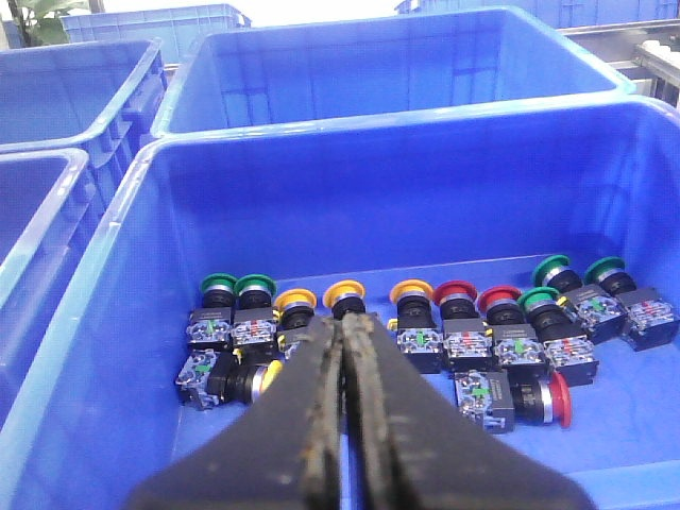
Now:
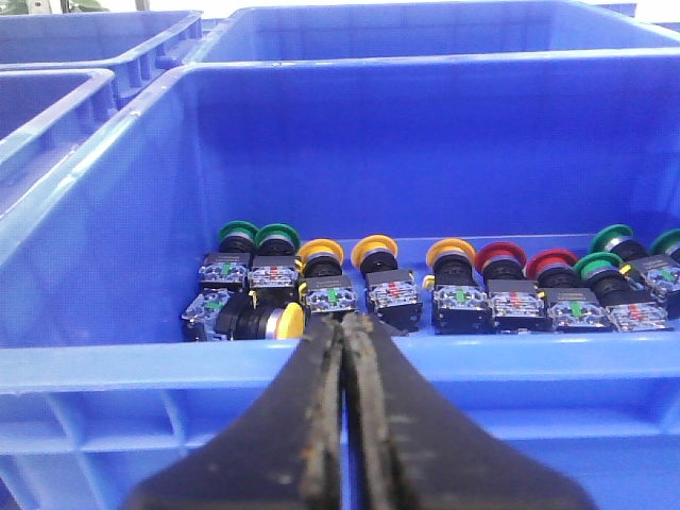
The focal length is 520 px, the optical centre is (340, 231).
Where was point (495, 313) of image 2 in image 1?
[450, 355]
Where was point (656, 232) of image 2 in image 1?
[592, 253]
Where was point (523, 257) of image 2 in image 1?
[474, 292]
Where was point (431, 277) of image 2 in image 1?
[395, 320]
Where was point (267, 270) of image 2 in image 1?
[248, 325]
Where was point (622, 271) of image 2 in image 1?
[558, 303]
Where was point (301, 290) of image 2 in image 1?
[280, 342]
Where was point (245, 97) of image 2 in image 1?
[215, 166]
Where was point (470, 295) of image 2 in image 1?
[428, 337]
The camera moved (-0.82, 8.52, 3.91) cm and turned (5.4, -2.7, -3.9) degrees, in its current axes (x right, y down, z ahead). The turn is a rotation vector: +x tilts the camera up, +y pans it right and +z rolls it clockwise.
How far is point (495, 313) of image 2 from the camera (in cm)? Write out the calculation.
Same point in image 1: (450, 355)
Lens distortion: small
Corrected for the turn = (450, 355) rotated by (-5.4, 2.7, 3.9) degrees = (469, 418)
Shift in y = 418 − 313 = 105 px
Pixels from centre = 418 − 231 = 187 px
Depth = (focal length × move down − pixels from centre × move ahead) ÷ shift = (520 × 8.52 − 187 × 3.91) ÷ 105 = (4430.4 − 731.17) ÷ 105 = 3699.23 ÷ 105 = 35.2 cm
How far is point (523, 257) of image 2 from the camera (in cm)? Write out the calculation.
Same point in image 1: (474, 292)
Lens distortion: small
Corrected for the turn = (474, 292) rotated by (-5.4, 2.7, 3.9) degrees = (497, 354)
Shift in y = 354 − 257 = 97 px
Pixels from centre = 354 − 231 = 123 px
Depth = (focal length × move down − pixels from centre × move ahead) ÷ shift = (520 × 8.52 − 123 × 3.91) ÷ 97 = (4430.4 − 480.93) ÷ 97 = 3949.47 ÷ 97 = 40.7 cm
